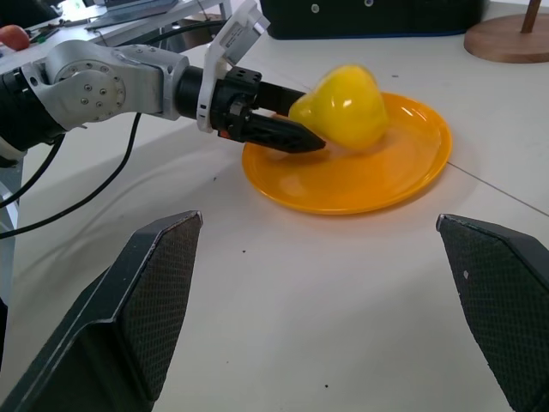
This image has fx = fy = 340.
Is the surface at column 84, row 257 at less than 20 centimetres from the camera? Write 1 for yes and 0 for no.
0
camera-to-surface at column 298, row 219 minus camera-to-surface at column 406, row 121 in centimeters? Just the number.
-6.0
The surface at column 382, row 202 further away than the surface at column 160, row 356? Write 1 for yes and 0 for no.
1
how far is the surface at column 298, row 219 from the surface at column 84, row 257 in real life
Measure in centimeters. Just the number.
20.7
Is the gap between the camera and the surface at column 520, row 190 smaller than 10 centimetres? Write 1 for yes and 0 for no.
0
